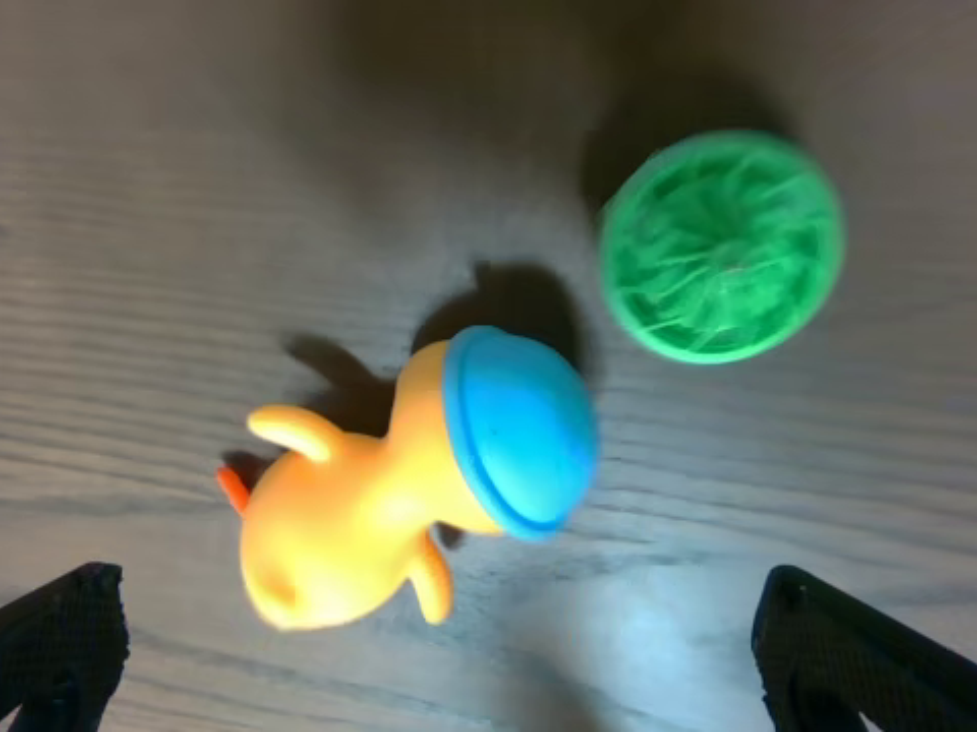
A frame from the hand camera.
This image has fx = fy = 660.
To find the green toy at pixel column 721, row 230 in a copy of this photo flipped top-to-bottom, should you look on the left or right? right
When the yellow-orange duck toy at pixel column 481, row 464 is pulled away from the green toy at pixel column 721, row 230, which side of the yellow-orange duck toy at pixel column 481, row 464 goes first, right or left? left
